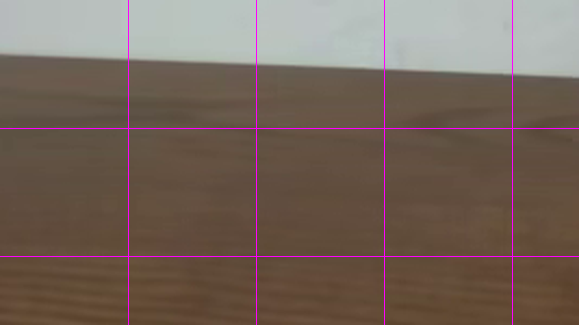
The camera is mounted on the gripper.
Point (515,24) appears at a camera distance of 56.9 centimetres.
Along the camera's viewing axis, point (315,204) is 44.2 centimetres out.
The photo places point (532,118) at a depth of 51.8 centimetres.
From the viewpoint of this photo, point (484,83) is 57.9 centimetres away.
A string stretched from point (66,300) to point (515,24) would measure 39.6 centimetres.
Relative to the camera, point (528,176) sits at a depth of 44.8 centimetres.
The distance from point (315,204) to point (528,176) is 14.1 centimetres.
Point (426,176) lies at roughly 45.9 centimetres from the camera.
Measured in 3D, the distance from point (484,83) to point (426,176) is 16.0 centimetres.
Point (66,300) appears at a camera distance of 38.7 centimetres.
